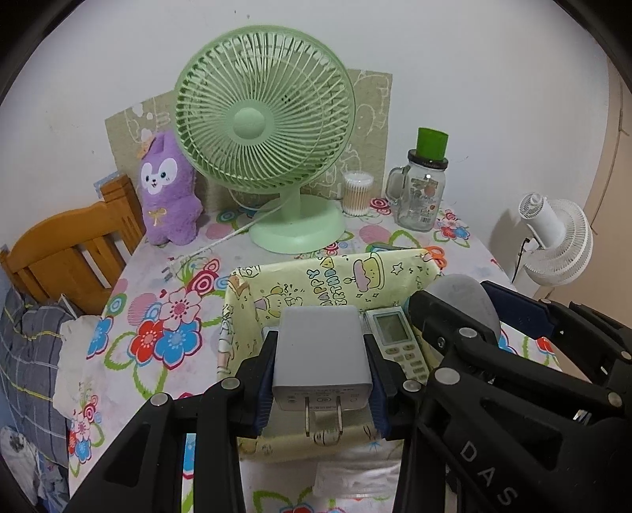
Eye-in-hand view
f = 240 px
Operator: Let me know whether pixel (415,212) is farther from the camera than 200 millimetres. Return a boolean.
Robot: true
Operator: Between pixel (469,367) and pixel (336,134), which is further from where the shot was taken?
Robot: pixel (336,134)
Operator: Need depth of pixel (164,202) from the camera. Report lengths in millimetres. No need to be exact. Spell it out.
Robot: three hundred fifty-three millimetres
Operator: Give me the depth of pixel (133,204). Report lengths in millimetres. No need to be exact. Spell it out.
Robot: four hundred six millimetres
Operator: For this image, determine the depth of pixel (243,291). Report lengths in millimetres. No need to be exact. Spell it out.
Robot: two hundred sixteen millimetres
